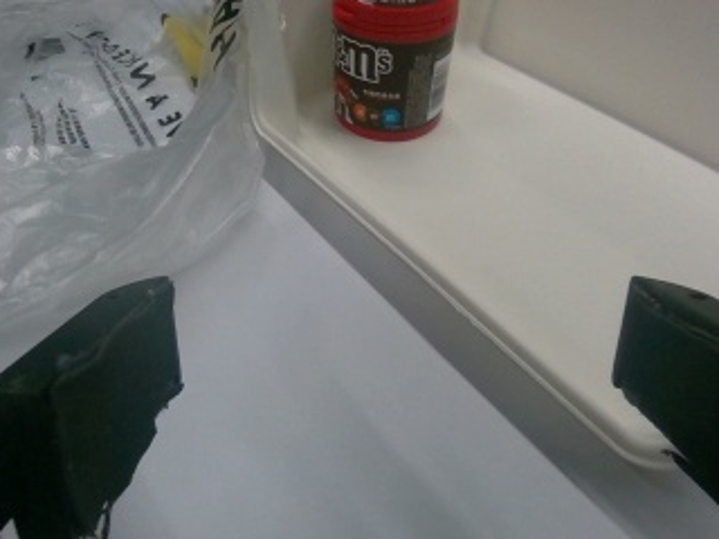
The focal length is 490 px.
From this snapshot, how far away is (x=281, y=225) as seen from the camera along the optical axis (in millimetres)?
234

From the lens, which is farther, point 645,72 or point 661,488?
point 645,72

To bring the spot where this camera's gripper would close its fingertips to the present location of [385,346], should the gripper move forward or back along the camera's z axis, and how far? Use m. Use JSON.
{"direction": "forward", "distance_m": 0.082}

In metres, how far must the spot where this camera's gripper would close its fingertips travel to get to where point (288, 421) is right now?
0.08

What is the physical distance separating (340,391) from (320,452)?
0.02 m

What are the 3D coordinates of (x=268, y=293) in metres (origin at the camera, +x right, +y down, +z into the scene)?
(-0.039, 0.010, 0.208)

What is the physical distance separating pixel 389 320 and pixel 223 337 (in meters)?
0.07

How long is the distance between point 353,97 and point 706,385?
0.734 feet

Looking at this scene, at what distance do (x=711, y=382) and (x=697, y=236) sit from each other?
199 mm

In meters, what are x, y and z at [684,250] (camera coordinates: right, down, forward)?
(0.153, -0.009, 0.231)

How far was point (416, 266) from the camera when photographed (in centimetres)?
19.0

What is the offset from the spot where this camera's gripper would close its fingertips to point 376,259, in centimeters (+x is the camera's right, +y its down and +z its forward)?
(-0.1, -1.1, 9.3)

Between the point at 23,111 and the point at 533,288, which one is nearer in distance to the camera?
the point at 533,288

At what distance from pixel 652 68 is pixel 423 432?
9.51 inches

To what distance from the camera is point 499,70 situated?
0.33 metres

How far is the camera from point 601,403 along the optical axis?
6.16 inches

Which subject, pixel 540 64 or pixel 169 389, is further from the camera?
pixel 540 64

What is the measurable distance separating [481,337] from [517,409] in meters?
0.03

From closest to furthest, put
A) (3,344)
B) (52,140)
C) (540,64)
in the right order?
(3,344) → (52,140) → (540,64)

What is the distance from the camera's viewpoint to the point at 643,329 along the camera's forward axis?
0.08 meters

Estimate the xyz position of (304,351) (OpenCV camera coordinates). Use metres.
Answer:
(-0.022, 0.032, 0.191)

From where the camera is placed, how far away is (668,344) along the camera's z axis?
81 millimetres

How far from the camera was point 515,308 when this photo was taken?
20.6 cm

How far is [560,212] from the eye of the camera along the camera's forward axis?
245 millimetres

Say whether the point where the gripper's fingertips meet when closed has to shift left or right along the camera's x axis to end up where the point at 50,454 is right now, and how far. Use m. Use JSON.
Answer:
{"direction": "left", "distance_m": 0.041}

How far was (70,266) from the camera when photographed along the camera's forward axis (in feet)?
0.57

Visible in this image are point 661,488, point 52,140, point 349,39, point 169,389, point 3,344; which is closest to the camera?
point 169,389
